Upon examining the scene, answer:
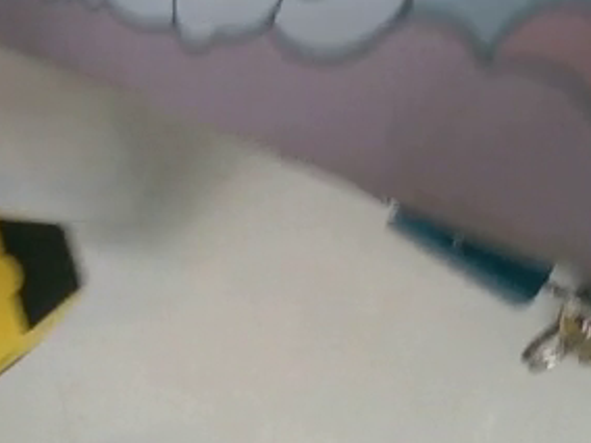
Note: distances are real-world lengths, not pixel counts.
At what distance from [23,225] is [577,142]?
109mm

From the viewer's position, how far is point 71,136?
26.3 cm

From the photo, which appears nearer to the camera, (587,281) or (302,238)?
(587,281)

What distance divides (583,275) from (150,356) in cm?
13.7

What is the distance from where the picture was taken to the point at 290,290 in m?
0.19

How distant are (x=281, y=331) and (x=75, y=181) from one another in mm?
102

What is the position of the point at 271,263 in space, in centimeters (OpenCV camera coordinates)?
(-0.5, 1.0, 19.6)

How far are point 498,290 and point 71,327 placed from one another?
0.16m

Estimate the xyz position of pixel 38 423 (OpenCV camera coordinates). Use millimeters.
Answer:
(-89, 70, 290)

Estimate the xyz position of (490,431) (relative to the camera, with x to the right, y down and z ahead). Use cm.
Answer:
(3.7, 4.0, 15.3)

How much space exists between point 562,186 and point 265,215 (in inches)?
3.11

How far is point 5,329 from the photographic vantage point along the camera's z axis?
0.17 meters

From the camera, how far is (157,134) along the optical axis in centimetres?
22.9

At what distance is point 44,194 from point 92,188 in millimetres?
31

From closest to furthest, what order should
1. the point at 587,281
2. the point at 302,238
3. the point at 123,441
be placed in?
the point at 587,281 → the point at 302,238 → the point at 123,441

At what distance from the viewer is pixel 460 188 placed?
0.510 ft

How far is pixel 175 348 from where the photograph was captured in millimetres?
227

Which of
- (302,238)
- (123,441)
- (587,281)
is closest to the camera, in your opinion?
(587,281)

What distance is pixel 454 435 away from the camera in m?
0.16

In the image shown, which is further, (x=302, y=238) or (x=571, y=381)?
(x=302, y=238)

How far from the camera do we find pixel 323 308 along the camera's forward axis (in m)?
0.18

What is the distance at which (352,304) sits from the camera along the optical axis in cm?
17.8
